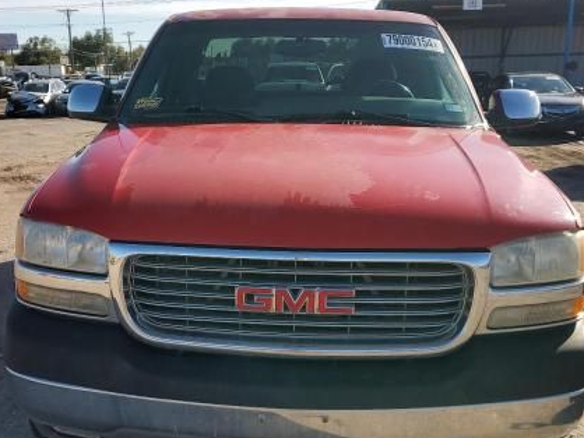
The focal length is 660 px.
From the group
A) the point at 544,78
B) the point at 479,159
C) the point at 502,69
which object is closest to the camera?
the point at 479,159

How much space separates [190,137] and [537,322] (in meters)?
1.63

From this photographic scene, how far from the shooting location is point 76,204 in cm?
233

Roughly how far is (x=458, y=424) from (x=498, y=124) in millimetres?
2328

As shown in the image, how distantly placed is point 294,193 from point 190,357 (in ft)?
2.15

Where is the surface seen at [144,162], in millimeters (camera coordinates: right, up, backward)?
(-577, 221, -2593)

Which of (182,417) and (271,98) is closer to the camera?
(182,417)

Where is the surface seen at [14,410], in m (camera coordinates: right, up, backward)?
(-1.43, -0.99, -3.35)

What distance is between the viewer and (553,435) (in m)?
2.23

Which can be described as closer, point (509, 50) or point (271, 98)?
point (271, 98)

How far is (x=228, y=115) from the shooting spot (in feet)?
11.0

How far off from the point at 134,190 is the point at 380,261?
0.90 m

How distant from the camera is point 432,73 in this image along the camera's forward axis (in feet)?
12.4

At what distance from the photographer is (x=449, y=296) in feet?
7.28

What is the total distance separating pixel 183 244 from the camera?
2174mm

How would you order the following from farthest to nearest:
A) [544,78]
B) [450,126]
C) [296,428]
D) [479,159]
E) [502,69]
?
[502,69], [544,78], [450,126], [479,159], [296,428]

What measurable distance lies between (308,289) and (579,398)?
3.22 ft

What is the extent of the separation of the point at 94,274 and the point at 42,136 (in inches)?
715

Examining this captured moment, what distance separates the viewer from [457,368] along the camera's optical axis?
216 cm

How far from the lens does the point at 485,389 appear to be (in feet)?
6.97

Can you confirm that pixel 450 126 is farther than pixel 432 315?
Yes

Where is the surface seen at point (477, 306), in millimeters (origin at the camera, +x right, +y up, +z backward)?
(607, -288, -2190)

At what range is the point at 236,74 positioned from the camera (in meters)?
3.64
